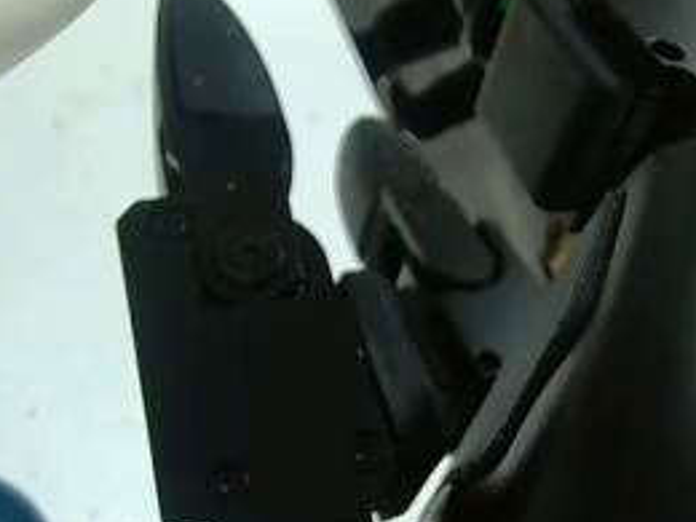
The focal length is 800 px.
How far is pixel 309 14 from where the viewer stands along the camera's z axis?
47.9 cm

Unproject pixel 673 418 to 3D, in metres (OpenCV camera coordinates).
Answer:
(0.025, 0.012, 0.059)

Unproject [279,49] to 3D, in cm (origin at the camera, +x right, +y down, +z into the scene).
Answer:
(-3.5, -11.1, 44.2)

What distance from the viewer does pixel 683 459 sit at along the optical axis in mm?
57

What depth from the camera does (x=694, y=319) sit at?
2.49 inches

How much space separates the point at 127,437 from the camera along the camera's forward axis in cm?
28.3

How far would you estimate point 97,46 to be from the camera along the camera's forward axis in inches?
13.00

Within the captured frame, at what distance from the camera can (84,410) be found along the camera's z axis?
272mm

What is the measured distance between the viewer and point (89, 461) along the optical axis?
268mm

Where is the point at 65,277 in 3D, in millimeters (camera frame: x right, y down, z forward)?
(-96, 6, 283)

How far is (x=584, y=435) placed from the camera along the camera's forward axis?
0.06m

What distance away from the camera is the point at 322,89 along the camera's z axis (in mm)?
469
